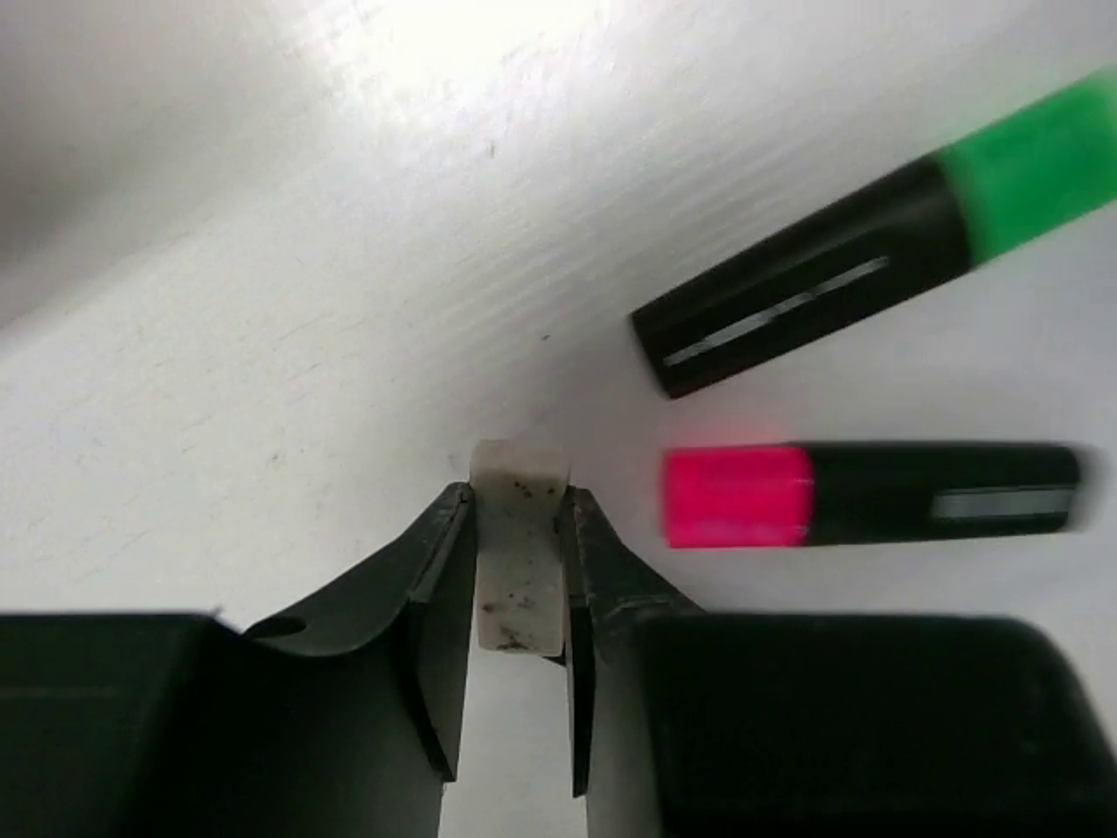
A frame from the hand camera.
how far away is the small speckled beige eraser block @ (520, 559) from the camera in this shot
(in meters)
About 0.154 meters
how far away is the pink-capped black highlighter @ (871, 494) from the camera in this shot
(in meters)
About 0.166 meters
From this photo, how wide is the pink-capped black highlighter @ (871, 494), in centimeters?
About 2.5 centimeters
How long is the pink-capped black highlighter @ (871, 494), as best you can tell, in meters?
About 0.103 meters
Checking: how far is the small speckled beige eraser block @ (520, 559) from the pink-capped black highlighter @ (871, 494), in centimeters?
About 8.7 centimeters
